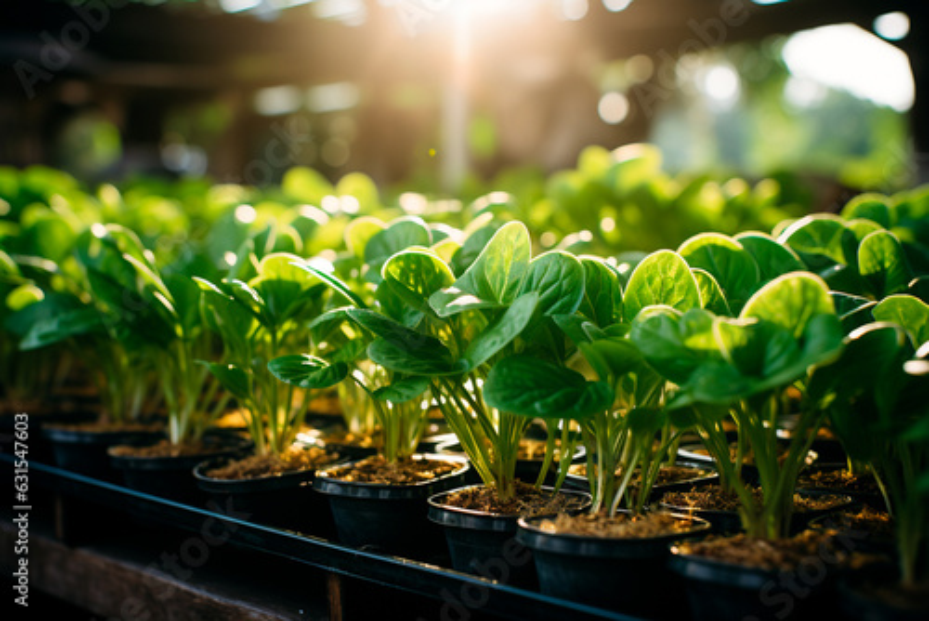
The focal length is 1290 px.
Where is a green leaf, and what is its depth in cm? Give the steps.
Position in the image: (543, 389)
Opposite edges: (485, 382), (612, 400)
Span in the image = sqrt((612 - 485)^2 + (400 - 382)^2) = 128 px
Physical span: about 6.6 cm
Depth = focal length * physical span / span in the image = 1290 * 6.6 / 128 = 66.5 cm
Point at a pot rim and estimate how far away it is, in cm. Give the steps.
Position in the image: (604, 543)
Opposite edges: (519, 540), (710, 528)
Span in the image = sqrt((710 - 519)^2 + (540 - 528)^2) = 191 px
Physical span: about 10.0 cm
Depth = focal length * physical span / span in the image = 1290 * 10.0 / 191 = 67.5 cm
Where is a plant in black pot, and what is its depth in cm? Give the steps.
Position in the image: (461, 365)
Opposite edges: (476, 569), (491, 238)
Span in the image = sqrt((491 - 476)^2 + (569 - 238)^2) = 331 px
Physical span: about 18.7 cm
Depth = focal length * physical span / span in the image = 1290 * 18.7 / 331 = 72.9 cm
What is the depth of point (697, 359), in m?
0.638
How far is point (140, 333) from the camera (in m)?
0.961
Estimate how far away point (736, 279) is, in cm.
75.4
